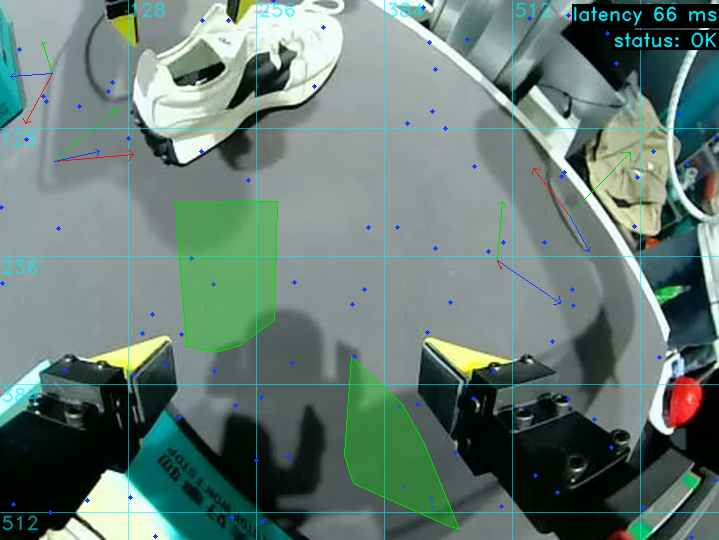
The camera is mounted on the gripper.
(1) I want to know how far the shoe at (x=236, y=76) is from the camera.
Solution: ~10.6 inches
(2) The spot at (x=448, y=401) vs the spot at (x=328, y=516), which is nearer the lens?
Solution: the spot at (x=448, y=401)
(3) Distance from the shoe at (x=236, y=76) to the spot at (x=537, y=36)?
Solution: ~29.6 inches
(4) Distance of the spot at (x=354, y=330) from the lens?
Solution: ~12.7 inches
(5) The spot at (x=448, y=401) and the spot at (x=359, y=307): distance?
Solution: ~9.1 inches
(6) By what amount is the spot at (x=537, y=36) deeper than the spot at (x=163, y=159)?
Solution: ~11.6 inches
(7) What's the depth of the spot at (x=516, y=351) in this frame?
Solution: ~14.5 inches
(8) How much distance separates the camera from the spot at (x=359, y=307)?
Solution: ~13.0 inches
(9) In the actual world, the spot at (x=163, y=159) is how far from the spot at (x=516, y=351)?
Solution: ~17.8 inches
